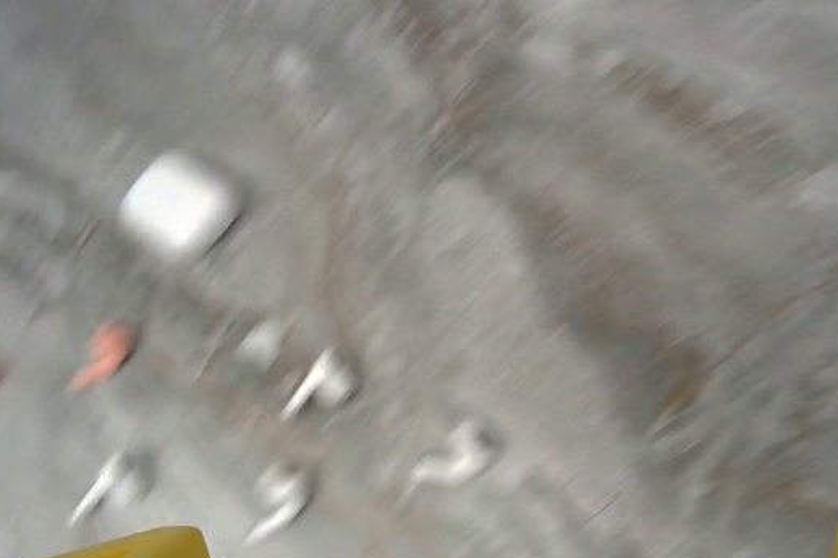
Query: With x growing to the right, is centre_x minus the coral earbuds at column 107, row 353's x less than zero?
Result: No
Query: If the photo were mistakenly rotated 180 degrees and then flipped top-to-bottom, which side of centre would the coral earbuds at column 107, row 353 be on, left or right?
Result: Right
